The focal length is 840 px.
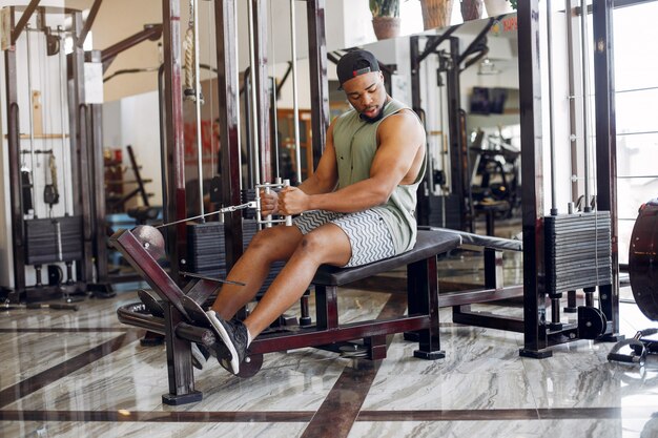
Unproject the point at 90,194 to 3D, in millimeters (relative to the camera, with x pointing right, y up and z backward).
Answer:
(-1728, 175, -6105)

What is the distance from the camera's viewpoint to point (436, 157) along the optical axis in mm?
8547

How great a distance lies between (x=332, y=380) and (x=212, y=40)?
14.7 ft

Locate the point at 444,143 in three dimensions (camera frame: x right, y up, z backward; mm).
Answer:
(1153, 758, -8430)

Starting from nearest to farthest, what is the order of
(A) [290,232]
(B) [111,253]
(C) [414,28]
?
(A) [290,232] → (C) [414,28] → (B) [111,253]

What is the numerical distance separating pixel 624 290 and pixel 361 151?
2667mm

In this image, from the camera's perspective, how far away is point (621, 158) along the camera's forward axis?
5695 millimetres

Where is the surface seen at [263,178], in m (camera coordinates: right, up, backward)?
(-0.29, 0.18, -3.66)

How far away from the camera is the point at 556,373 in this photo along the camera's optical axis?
3170 millimetres

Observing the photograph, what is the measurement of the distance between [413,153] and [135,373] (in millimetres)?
1453

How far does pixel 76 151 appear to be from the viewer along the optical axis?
19.8 ft

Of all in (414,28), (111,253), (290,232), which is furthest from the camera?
(111,253)

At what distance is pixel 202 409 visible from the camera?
113 inches

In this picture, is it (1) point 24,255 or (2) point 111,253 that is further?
(2) point 111,253

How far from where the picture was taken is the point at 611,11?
3781 mm

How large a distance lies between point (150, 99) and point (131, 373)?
879 cm

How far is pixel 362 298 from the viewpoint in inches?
213

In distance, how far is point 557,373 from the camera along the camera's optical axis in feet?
10.4

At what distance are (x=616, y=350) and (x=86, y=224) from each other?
3.93 meters

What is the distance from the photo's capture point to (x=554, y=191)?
11.6ft

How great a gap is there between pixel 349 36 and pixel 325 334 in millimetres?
3704

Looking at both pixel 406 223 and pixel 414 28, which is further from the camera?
pixel 414 28

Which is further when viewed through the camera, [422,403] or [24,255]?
[24,255]
